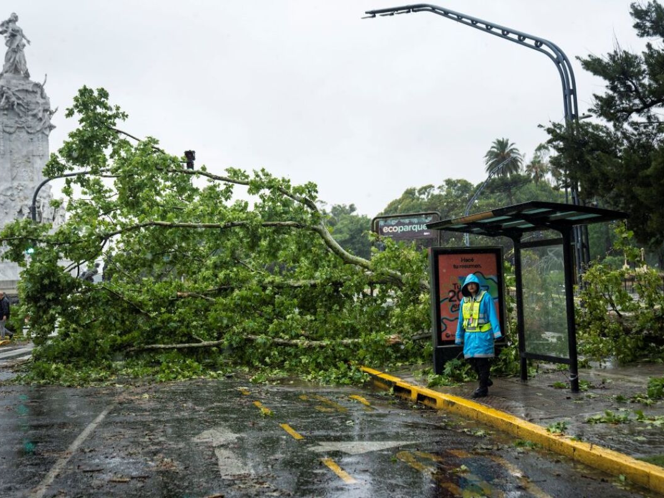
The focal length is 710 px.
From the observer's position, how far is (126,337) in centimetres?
1384

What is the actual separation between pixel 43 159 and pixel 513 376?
41097 millimetres

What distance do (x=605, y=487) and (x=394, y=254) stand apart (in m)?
9.03

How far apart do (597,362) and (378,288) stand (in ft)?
14.7

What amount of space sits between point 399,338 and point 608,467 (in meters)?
7.33

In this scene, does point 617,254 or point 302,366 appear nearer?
point 302,366

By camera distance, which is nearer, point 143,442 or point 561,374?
point 143,442

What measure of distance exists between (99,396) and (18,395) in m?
1.35

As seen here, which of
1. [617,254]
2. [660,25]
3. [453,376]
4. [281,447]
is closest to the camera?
[281,447]

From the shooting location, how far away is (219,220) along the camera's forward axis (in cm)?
1476

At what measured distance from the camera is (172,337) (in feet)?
46.2

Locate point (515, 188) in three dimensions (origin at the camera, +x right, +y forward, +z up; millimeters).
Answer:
(19338, 74523, 6326)

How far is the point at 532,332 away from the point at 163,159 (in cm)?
875

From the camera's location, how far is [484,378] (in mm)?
9304

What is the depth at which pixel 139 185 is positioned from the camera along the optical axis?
49.4 ft

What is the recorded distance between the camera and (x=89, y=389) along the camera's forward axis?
37.1ft

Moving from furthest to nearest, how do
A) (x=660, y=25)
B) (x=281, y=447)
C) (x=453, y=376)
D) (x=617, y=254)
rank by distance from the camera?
(x=617, y=254), (x=660, y=25), (x=453, y=376), (x=281, y=447)

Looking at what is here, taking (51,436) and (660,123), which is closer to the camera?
(51,436)

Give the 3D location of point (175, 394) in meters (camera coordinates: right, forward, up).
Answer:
(-2.34, 10.52, -2.17)

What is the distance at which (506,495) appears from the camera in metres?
5.15

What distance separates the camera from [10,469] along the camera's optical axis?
19.6 feet

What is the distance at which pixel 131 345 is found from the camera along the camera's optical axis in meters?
14.0

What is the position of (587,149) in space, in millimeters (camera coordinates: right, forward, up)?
(5734, 15911, 2245)
